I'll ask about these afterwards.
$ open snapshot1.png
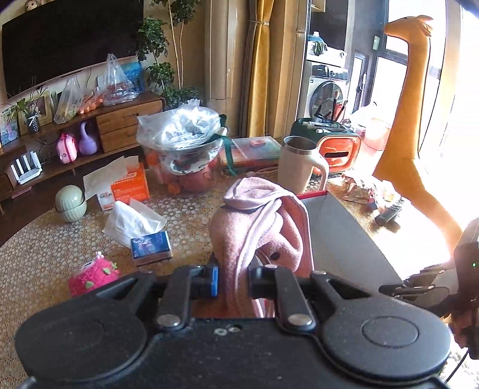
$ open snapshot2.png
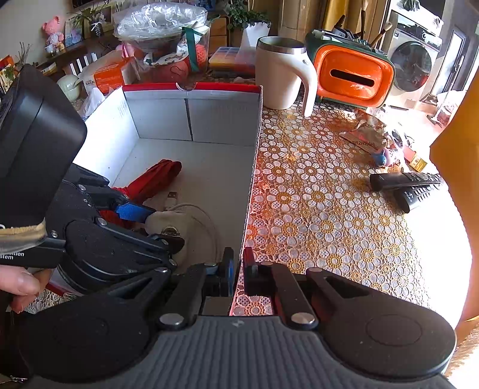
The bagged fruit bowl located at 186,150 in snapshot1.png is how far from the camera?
18.2 in
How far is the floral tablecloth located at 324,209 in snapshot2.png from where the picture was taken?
11.0 in
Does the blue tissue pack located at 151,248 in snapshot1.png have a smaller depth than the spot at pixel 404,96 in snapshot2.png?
yes
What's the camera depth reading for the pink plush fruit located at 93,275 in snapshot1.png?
10.7 in
